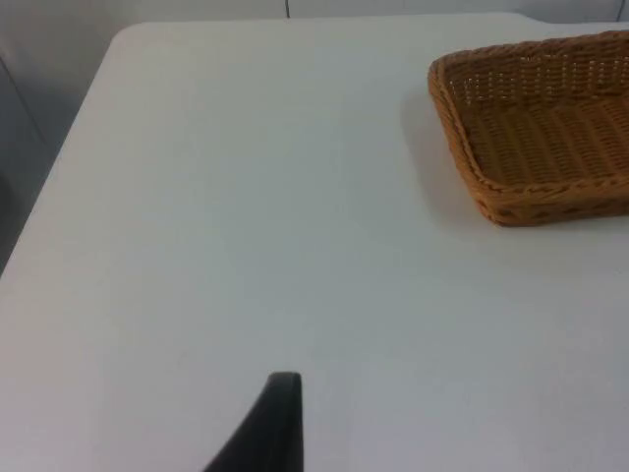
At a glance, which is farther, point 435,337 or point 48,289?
point 48,289

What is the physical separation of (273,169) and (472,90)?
0.205 meters

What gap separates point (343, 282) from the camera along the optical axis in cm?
48.6

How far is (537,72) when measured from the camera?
57.7 cm

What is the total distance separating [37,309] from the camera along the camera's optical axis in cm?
48.4

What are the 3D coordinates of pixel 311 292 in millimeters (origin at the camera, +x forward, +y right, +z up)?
(481, -6, -36)

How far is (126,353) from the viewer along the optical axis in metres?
0.453

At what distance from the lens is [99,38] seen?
778 mm

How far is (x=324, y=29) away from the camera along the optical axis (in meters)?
0.726

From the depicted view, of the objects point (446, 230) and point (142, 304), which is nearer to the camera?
point (142, 304)

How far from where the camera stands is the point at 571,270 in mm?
482

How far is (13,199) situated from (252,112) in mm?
449

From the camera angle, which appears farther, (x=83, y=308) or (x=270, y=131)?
(x=270, y=131)

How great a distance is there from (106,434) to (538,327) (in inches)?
12.46

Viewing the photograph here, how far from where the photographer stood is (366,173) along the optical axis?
565 millimetres

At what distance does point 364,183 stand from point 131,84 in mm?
303

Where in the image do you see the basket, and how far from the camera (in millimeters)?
(462,148), 488 millimeters

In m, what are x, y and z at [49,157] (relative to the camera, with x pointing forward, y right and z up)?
(0.941, -0.416, 0.138)
